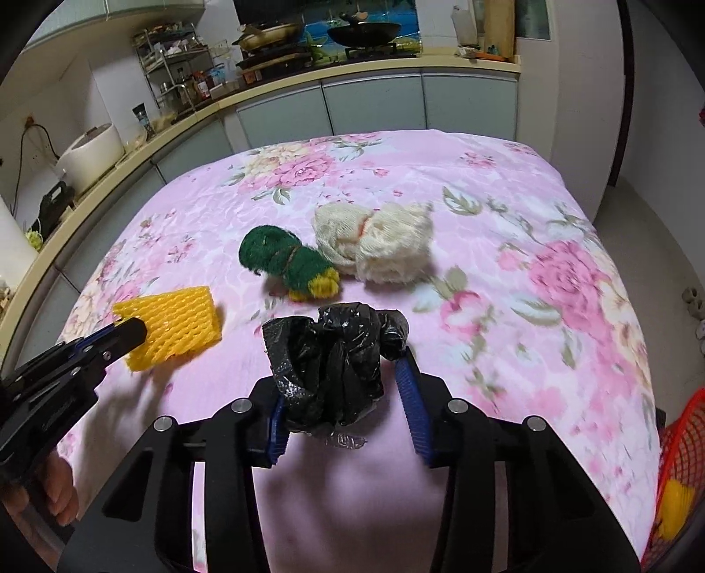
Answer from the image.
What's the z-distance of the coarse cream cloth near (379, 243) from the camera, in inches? 5.6
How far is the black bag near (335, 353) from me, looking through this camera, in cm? 9.3
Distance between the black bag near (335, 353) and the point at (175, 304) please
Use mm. 134
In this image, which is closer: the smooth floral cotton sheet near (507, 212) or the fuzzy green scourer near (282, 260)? fuzzy green scourer
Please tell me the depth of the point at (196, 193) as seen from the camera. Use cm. 33.2
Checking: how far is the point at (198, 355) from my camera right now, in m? 0.164
